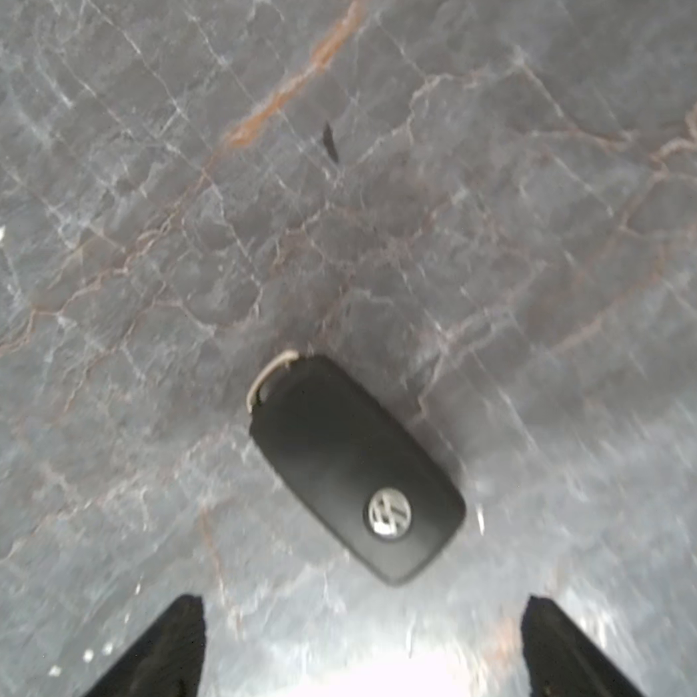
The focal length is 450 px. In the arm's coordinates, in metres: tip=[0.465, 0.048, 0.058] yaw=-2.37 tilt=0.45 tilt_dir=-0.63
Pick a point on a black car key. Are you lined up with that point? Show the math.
Black car key: at (355, 465)
Going straight down, the gripper lands at: (380, 556)
Offset right in the image ≈ -0.007 m
Offset up in the image ≈ 0.023 m
Image right, in the arm's axes = (cos(yaw), sin(yaw)) = (cos(-2.37), sin(-2.37)) = (-0.717, -0.697)
Image up, in the arm's axes = (-sin(yaw), cos(yaw)) = (0.697, -0.717)
Move = offset right × image right + offset up × image up = -0.007 × (-0.717, -0.697) + 0.023 × (0.697, -0.717) = (0.021, -0.012) m
Target = tip + move = (0.465, 0.048) + (0.021, -0.012) = (0.486, 0.036) m
Distance to move = √(0.021² + (-0.012)²) = 0.024 m
Lined up (within 0.02 m)? 0.024 ≥ 0.02, so no
